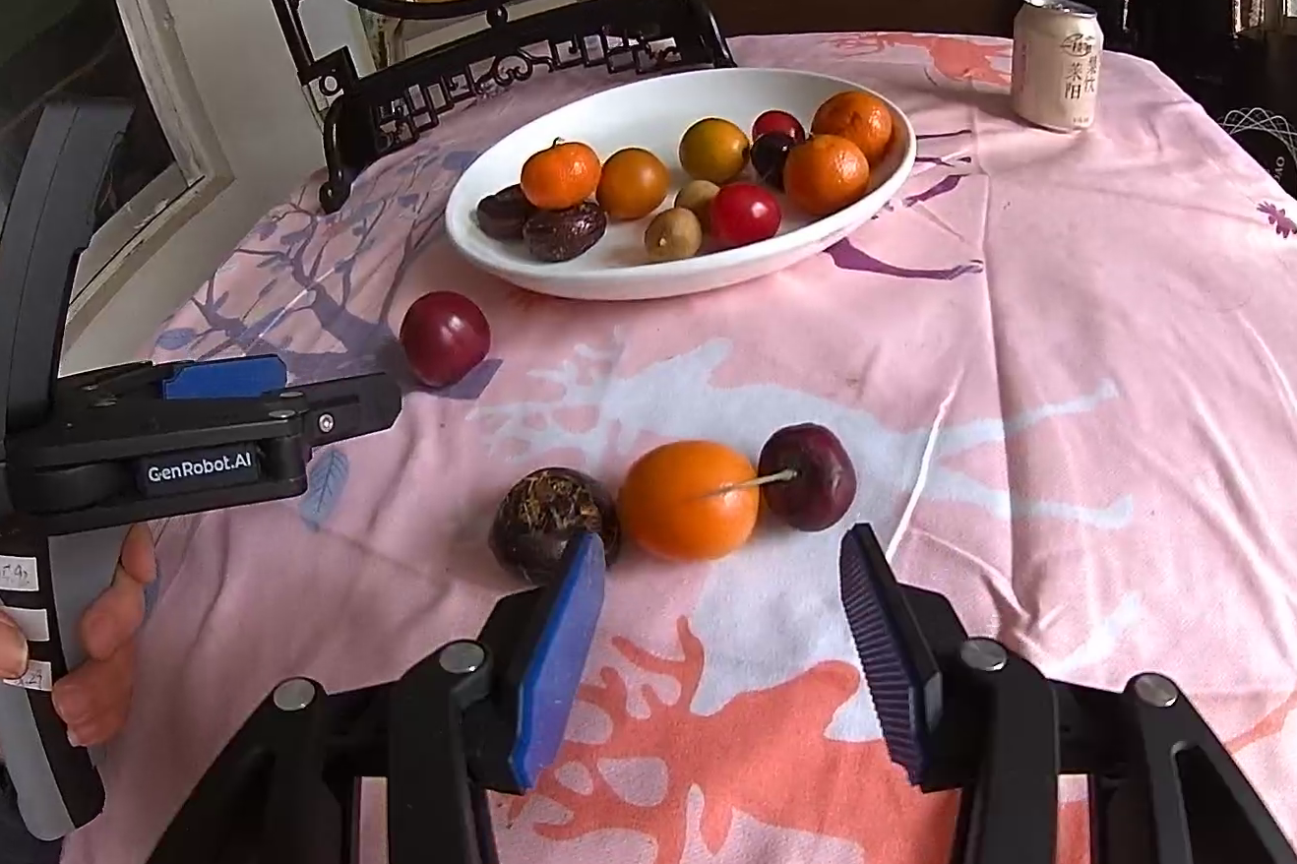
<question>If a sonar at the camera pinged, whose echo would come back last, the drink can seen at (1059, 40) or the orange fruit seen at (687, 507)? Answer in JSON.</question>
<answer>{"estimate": "the drink can"}</answer>
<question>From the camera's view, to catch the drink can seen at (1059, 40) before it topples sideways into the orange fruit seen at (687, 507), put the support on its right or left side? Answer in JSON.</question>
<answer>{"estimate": "left"}</answer>
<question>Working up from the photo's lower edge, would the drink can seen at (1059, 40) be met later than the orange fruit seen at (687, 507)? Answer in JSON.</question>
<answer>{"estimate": "yes"}</answer>
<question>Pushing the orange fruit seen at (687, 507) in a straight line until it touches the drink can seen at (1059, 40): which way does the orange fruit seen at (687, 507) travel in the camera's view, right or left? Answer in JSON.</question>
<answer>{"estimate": "right"}</answer>
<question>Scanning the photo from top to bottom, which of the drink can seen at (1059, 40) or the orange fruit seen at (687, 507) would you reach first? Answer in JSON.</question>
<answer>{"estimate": "the drink can"}</answer>
